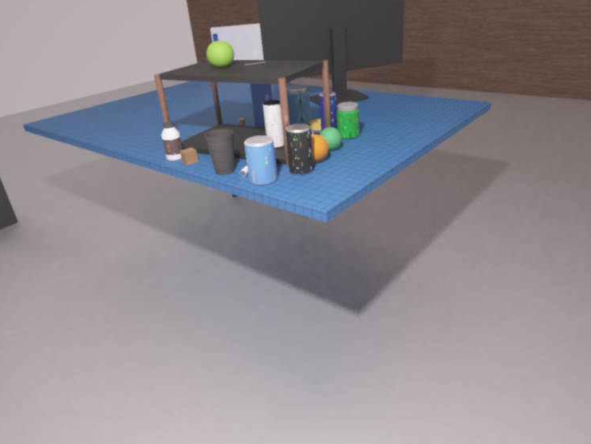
Measured point to point, the jar at pixel (x=348, y=120) and the monitor at pixel (x=332, y=27) are 0.57 m apart.
Relative to the camera, the can at pixel (x=299, y=148) sits at a depth of 1.19 m.
The real-world distance between the can at pixel (x=299, y=148) and point (x=345, y=25) is approximately 0.87 m.
The depth at the jar at pixel (x=348, y=120) is 1.42 m.
The direct distance between point (x=381, y=327) and point (x=112, y=309) works out to 1.01 m.
The nearer to the camera, of the monitor at pixel (x=332, y=27) and point (x=187, y=378), is point (x=187, y=378).
Of point (x=251, y=135) and point (x=345, y=25), the shallower in depth is point (x=251, y=135).
From the camera's viewpoint, the farther of point (x=257, y=132) and point (x=112, y=309) is point (x=112, y=309).
